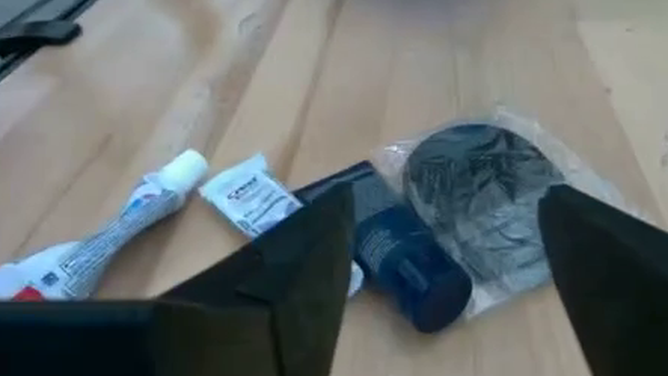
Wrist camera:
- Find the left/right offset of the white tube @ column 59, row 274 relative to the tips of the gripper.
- Left by 14.9 centimetres
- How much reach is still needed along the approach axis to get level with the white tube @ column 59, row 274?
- About 6.8 centimetres
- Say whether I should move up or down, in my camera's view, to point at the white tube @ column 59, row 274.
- Down
